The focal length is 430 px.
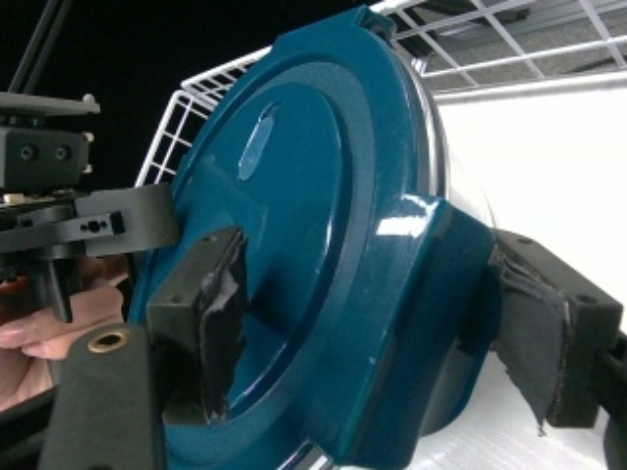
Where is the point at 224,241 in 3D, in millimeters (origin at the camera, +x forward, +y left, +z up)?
(87, 18, -1)

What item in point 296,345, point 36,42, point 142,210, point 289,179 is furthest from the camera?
point 36,42

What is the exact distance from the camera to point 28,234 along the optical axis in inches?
6.41

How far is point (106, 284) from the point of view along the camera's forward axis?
233 mm

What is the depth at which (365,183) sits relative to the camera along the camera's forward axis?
8.2 centimetres

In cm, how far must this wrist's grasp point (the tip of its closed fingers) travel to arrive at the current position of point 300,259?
2.9

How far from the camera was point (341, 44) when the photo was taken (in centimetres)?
10.5

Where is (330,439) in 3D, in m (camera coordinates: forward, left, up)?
(0.067, -0.003, -0.032)

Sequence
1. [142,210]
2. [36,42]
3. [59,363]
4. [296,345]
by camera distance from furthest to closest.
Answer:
[36,42]
[59,363]
[142,210]
[296,345]

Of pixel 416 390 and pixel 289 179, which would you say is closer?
pixel 416 390

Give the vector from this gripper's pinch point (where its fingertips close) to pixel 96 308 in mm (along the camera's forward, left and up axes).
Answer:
(111, 124, -32)

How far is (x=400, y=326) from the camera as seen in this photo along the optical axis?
0.067 metres

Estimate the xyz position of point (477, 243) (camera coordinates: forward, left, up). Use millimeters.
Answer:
(77, -30, -2)

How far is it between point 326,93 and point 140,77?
109.4 cm

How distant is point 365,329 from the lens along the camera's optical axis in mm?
68

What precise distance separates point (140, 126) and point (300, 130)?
3.599ft

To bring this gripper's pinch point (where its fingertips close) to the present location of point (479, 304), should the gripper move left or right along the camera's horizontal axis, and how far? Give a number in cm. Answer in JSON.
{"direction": "right", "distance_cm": 2.1}

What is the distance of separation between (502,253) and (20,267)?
0.191 metres

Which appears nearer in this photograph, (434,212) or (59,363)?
(434,212)

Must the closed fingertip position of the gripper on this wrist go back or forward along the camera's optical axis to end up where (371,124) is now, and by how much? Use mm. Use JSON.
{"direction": "back", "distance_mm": 27}

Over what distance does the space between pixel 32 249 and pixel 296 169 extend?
131mm

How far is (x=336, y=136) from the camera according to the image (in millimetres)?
91

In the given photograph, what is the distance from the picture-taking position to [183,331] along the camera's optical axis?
0.066m

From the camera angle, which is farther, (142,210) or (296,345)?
(142,210)

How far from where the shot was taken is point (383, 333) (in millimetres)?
66
